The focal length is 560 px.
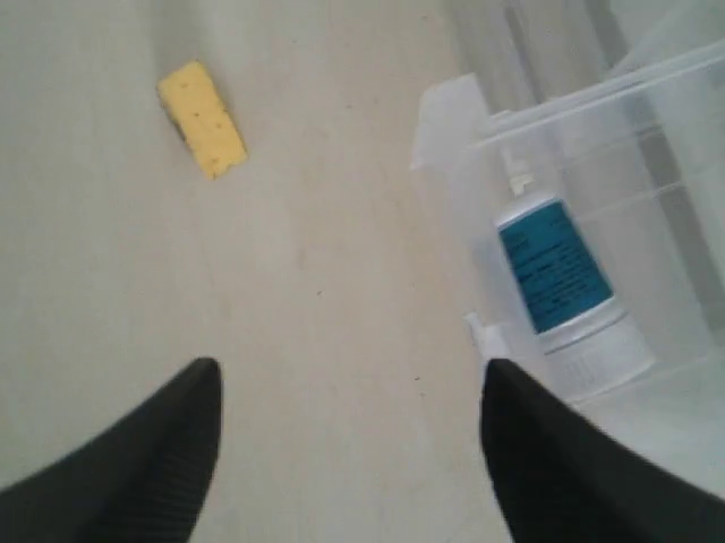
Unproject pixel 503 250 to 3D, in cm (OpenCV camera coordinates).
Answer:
(5.2, 0.1, 20.5)

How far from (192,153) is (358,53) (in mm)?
146

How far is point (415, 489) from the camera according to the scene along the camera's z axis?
1.158 ft

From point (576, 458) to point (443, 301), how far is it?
1.002 feet

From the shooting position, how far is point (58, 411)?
351 mm

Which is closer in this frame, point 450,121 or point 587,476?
point 587,476

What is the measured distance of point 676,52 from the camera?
0.217 m

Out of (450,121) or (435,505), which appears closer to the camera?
(450,121)

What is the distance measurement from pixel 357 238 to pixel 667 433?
22.2 cm

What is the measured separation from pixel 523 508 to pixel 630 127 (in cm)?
21.6

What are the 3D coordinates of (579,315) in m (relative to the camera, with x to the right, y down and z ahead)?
(0.075, 0.023, 0.193)

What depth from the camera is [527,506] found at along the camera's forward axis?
0.096 m

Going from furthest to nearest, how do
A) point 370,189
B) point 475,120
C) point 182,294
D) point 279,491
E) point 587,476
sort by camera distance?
point 370,189 → point 182,294 → point 279,491 → point 475,120 → point 587,476

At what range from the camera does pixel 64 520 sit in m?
0.062

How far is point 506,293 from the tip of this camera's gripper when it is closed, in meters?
0.104

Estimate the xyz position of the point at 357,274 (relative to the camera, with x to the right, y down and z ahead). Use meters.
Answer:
(-0.003, 0.018, 0.385)

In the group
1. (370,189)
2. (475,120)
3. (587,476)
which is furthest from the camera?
(370,189)

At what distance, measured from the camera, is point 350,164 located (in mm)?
406

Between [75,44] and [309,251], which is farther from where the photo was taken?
[75,44]

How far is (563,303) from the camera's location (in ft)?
0.639

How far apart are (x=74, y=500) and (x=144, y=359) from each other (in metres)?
0.317

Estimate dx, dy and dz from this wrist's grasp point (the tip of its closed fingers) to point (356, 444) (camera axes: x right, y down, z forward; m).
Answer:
(-0.003, 0.093, 0.237)

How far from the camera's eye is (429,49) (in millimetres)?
432

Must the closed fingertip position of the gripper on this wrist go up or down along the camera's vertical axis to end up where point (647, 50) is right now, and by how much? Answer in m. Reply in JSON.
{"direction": "up", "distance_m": 0.114}

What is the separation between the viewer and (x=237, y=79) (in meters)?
0.417

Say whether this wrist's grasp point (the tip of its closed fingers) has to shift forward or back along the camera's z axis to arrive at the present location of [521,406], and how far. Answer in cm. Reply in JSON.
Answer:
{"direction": "back", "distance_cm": 2.3}

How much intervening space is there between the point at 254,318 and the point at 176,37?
0.221 m
